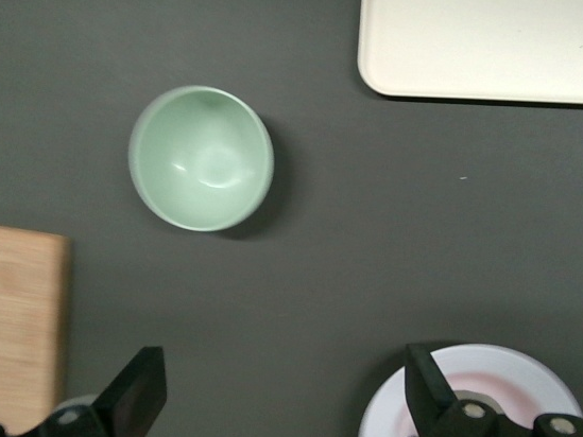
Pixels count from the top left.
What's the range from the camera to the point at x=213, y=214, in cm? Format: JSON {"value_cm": 41.9}
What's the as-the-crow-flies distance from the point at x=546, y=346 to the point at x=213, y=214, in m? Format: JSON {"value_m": 0.372}
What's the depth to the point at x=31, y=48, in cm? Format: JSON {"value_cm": 46.2}
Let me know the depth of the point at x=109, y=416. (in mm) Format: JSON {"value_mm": 116}
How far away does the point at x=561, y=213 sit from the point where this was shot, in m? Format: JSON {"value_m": 0.403}
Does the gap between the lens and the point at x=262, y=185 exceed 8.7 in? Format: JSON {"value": true}
